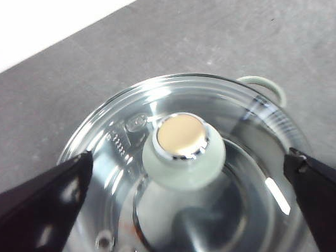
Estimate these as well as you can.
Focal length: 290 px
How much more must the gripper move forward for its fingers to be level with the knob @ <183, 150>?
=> 8.0 cm
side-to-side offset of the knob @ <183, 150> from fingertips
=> Left: 0.5 cm
